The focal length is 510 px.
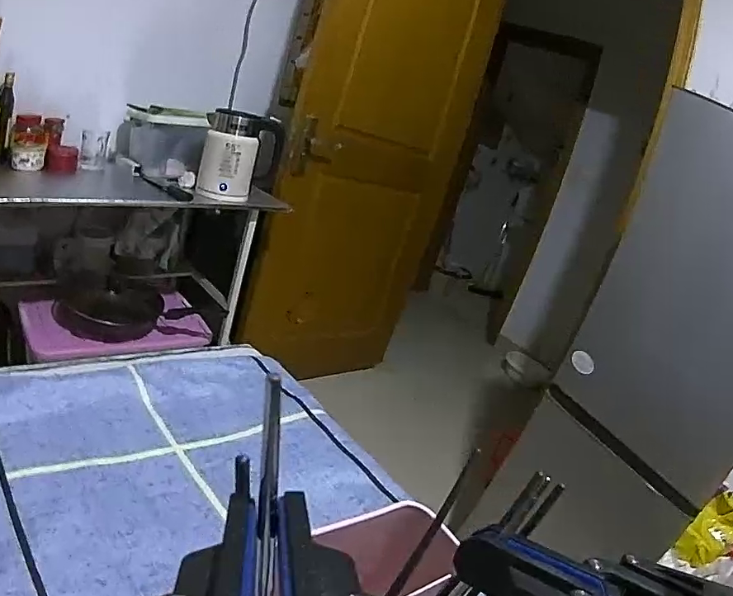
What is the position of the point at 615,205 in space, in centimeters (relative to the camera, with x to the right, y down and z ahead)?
(140.2, -54.7, 257.3)

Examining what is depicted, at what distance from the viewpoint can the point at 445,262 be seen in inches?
148.62

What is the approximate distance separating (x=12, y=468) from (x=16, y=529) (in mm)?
69

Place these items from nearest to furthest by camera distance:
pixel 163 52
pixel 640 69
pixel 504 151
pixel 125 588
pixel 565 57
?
1. pixel 125 588
2. pixel 163 52
3. pixel 640 69
4. pixel 565 57
5. pixel 504 151

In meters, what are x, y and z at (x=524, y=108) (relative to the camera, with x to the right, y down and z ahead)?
(1.151, -1.344, 3.303)

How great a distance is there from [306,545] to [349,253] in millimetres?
1743

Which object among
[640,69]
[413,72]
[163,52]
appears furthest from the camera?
[640,69]

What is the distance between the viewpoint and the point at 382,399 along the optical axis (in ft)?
6.754

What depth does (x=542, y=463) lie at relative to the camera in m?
1.150

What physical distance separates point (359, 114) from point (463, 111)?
546mm

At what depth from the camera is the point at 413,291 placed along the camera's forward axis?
11.431 feet

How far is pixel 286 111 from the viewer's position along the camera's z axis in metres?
1.707

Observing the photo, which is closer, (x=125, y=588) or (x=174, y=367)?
(x=125, y=588)

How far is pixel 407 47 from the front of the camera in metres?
1.556

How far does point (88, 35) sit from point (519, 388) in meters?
2.565

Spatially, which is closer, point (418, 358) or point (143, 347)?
point (143, 347)

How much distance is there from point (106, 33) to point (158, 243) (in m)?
0.690

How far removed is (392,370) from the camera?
232.5cm

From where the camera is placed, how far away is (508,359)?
2.874 metres

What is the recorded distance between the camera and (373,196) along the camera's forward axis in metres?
1.770

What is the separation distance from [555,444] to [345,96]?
1.134 m

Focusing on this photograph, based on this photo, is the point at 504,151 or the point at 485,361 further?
the point at 504,151

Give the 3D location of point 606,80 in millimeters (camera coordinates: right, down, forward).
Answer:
(1429, -1280, 2521)
